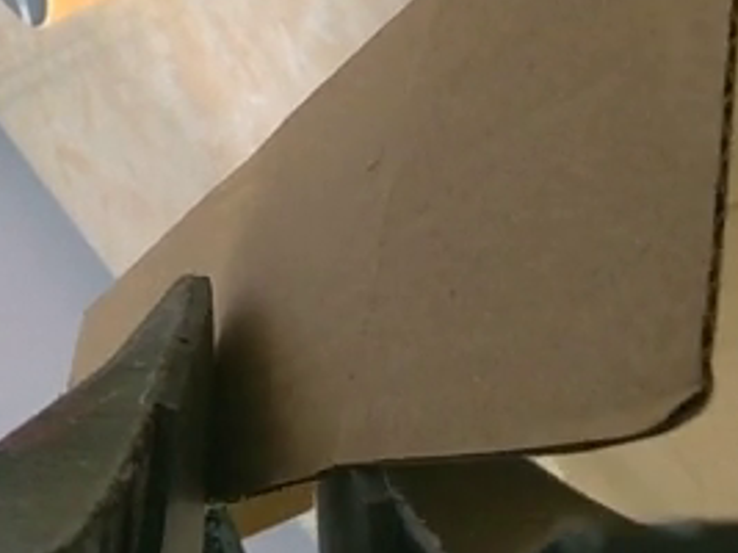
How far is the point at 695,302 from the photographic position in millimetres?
71

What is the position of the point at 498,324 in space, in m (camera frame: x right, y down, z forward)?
(0.010, 0.004, 0.089)

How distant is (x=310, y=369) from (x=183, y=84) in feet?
1.30

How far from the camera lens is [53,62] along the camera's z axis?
63.0cm

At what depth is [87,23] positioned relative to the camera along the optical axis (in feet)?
1.81

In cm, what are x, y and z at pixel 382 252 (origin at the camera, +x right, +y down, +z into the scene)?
(0.1, -0.3, 11.6)

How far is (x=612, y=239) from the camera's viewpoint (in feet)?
0.27

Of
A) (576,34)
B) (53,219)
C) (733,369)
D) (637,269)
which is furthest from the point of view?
(53,219)

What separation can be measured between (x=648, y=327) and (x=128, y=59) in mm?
491

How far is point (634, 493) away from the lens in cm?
36.3

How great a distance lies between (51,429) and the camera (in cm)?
9.2

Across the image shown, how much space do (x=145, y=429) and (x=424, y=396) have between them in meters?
0.02

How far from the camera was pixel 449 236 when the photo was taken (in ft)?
0.34

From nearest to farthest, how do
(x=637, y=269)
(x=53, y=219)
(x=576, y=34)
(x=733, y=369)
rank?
(x=637, y=269) → (x=576, y=34) → (x=733, y=369) → (x=53, y=219)

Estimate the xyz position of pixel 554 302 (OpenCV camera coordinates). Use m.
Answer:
(0.014, 0.002, 0.084)

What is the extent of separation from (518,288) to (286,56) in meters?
0.33

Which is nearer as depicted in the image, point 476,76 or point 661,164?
point 661,164

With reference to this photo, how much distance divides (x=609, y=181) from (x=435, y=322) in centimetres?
2.2

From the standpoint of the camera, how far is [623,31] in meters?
0.09

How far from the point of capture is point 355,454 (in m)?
0.09

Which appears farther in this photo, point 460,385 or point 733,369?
point 733,369

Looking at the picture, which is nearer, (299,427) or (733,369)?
(299,427)
